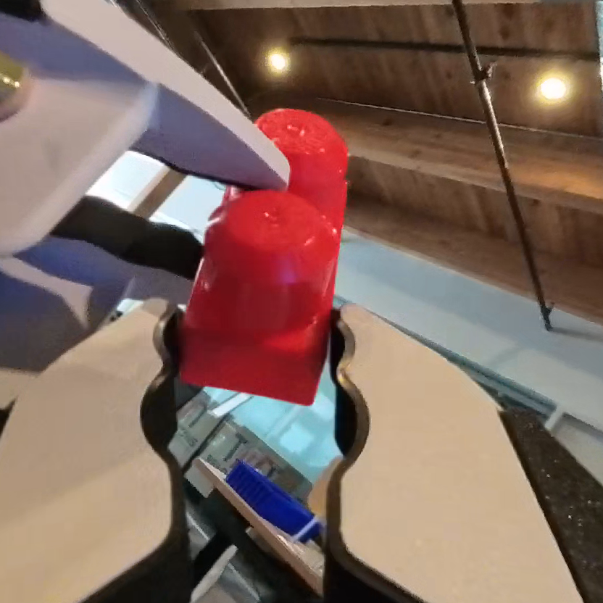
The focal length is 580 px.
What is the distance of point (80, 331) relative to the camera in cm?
14.3

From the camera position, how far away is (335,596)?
7.1 cm

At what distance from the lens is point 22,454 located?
0.079 metres

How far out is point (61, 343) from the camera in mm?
139

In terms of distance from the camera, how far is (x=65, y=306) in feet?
0.471

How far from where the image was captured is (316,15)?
430.0 centimetres

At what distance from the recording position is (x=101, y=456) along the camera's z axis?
0.261 feet

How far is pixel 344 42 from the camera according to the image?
429.4cm

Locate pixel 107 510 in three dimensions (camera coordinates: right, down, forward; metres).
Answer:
(-0.026, 0.027, 0.071)

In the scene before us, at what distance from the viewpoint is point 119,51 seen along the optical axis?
10.6 centimetres
